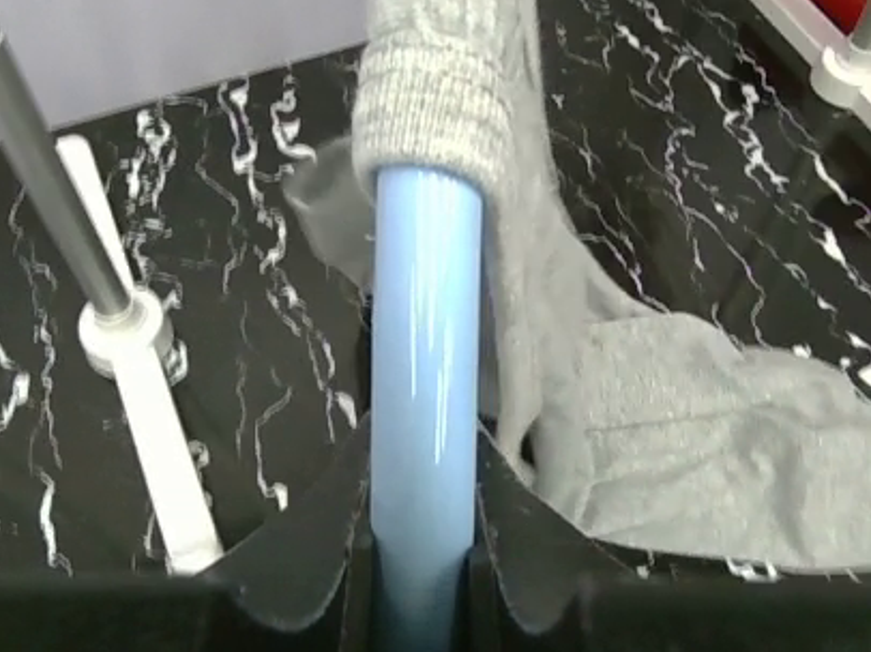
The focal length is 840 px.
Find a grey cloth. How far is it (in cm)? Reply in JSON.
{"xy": [683, 440], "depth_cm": 49.7}
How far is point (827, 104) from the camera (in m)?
0.69
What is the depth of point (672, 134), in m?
0.67
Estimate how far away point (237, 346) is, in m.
0.58
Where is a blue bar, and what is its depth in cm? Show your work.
Position in the image: (425, 318)
Edges: (372, 460), (475, 462)
Span in pixels = √((475 − 372)² + (462 − 460)²) = 103 px
Physical span ≈ 1.2 cm
Depth = focal length × physical span / span in pixels = 840 × 1.2 / 103 = 9.8 cm
